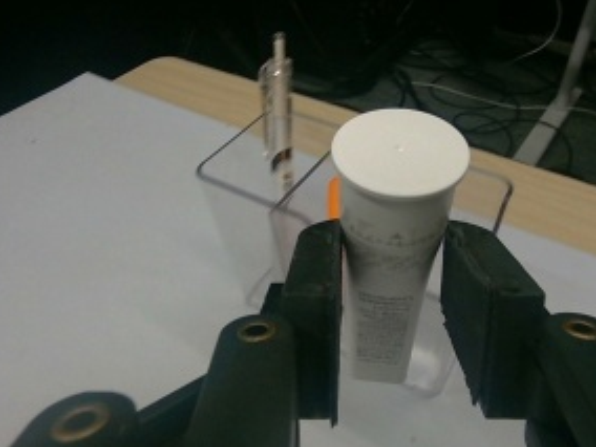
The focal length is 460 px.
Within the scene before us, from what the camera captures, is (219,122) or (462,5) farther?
(462,5)

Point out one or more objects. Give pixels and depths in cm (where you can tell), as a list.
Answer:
- clear plastic organizer (225, 187)
- clear pen (278, 112)
- white tube (393, 242): 8.6 cm

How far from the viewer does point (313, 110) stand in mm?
458

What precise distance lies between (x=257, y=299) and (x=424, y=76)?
1.575 meters

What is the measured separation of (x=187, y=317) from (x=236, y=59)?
1.329m

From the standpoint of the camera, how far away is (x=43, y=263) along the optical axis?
32.5 cm

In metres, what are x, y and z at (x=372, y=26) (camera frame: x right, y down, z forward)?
(0.265, -0.694, 1.594)

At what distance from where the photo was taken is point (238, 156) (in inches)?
9.03

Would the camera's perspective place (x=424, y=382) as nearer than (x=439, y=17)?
Yes

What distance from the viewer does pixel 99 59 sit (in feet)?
3.785

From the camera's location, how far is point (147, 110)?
450mm

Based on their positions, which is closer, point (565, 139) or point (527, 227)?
point (527, 227)

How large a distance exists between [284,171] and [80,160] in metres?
0.240

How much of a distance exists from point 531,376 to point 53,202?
373 millimetres

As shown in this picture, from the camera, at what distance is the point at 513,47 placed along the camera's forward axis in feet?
5.594

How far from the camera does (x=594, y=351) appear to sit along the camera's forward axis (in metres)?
0.058

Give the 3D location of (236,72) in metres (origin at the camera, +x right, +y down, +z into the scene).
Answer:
(-0.192, -0.482, 1.499)

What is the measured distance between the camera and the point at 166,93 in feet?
1.674
